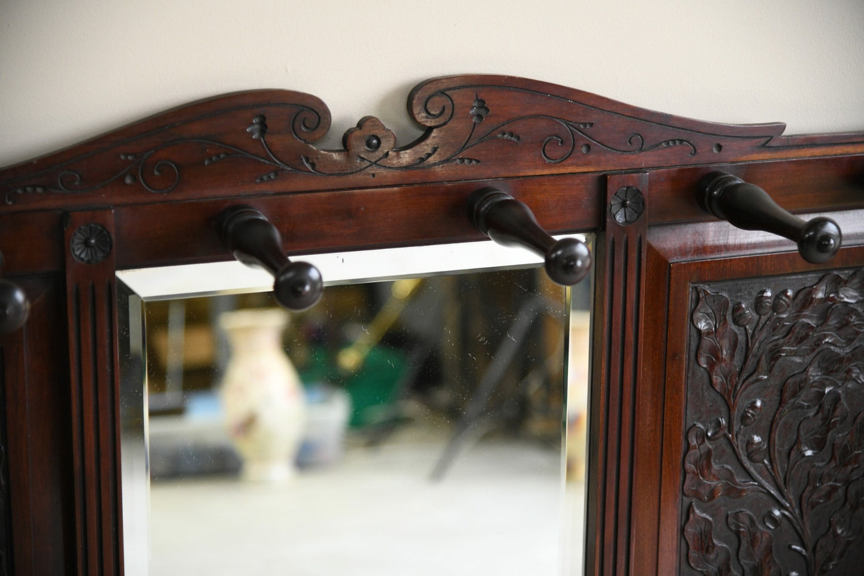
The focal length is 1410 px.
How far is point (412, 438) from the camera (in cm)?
87.6
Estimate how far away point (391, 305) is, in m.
0.85
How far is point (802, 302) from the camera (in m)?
0.93
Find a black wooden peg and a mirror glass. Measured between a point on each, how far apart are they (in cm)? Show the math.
Black wooden peg: pixel (768, 215), depth ≈ 82.9 cm
Mirror glass: pixel (357, 418), depth ≈ 86.2 cm
Offset across the image ≈ 27.2 cm
Depth offset = 86.2 − 82.9 = 3.3 cm
Straight-line distance = √(offset across the image² + depth offset²) = √(27.2² + 3.3²) = 27.4 cm
